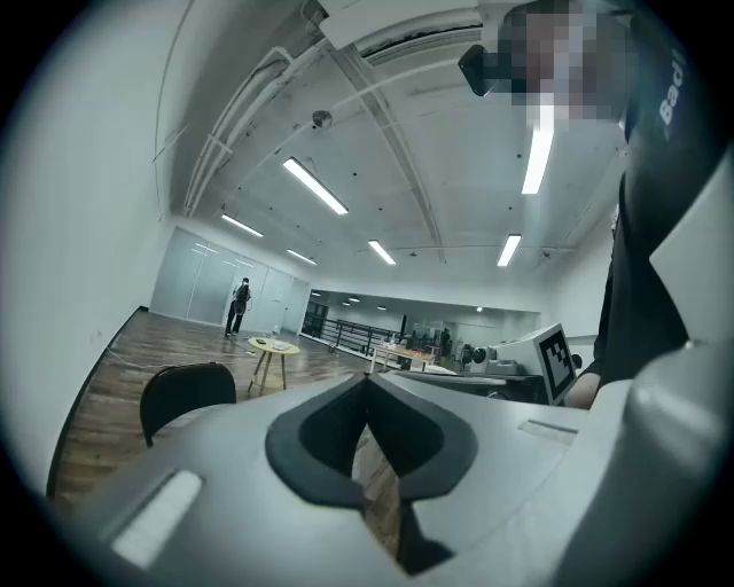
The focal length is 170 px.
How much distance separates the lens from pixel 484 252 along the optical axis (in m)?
3.748

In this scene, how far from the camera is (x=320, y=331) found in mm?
5632

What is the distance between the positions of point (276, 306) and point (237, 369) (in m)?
3.718

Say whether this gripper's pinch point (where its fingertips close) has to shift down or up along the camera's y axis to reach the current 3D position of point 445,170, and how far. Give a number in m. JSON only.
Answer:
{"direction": "up", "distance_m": 1.740}

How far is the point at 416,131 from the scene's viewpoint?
63.63 inches

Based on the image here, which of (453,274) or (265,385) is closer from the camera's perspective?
(265,385)

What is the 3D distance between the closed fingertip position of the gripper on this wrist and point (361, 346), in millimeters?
5454

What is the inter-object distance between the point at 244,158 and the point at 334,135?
1.934 metres

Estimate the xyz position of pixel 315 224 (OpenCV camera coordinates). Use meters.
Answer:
(-1.375, -1.805, 4.582)

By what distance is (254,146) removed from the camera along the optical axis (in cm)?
216.1

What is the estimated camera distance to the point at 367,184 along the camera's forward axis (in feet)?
9.208

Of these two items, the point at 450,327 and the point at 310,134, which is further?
the point at 450,327

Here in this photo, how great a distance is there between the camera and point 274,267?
5.426 metres

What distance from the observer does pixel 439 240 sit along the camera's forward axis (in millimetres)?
3680

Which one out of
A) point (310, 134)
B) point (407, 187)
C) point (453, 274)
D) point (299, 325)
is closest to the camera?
point (310, 134)

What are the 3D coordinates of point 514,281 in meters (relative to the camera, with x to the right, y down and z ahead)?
(3.768, -0.182, 3.598)

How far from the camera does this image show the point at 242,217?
4.236 meters

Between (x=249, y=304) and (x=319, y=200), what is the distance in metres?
3.793

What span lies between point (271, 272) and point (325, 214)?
110.73 inches

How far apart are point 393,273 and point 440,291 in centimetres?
146.7

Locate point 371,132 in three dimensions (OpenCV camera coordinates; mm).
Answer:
(75, -2054, 1820)

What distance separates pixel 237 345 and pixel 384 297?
404.0cm

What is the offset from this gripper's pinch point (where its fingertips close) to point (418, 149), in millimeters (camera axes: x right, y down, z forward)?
(683, -1879, 1753)

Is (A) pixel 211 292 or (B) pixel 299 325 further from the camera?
(B) pixel 299 325

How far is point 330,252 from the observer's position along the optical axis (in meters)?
6.147

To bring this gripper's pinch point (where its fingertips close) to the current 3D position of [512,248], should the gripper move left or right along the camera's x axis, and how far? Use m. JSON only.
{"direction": "right", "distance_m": 2.433}

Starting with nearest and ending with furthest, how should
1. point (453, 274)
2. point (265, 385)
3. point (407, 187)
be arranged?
1. point (265, 385)
2. point (407, 187)
3. point (453, 274)
